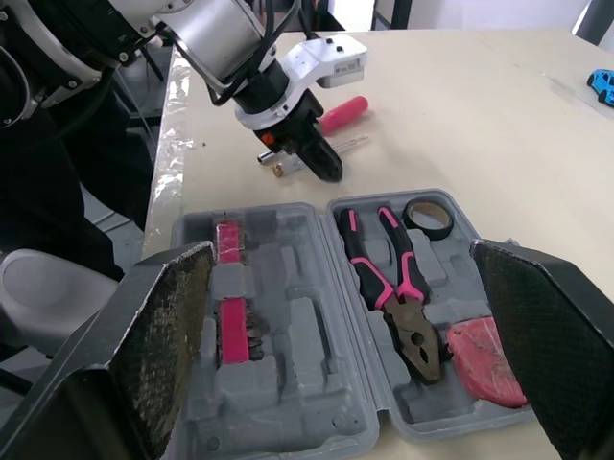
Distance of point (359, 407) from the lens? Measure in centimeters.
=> 21.2
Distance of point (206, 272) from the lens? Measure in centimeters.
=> 9.3
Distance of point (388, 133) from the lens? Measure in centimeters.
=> 44.9
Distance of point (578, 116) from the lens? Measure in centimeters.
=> 50.6
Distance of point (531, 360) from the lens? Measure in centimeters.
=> 7.5
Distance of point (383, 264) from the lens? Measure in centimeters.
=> 28.8
